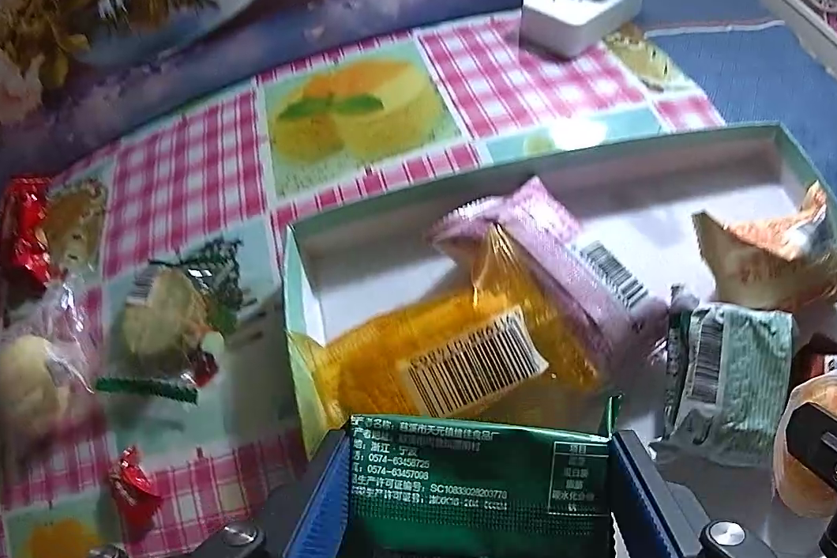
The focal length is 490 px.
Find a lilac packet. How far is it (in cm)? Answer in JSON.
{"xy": [559, 263], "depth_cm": 19.3}
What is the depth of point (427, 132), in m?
0.274
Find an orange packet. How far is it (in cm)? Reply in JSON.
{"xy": [448, 358], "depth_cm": 15.9}
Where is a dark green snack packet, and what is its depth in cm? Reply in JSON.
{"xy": [480, 500], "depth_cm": 10.7}
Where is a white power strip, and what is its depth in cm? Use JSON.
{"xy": [583, 2], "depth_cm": 28.9}
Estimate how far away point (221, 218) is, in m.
0.254
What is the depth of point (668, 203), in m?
0.251
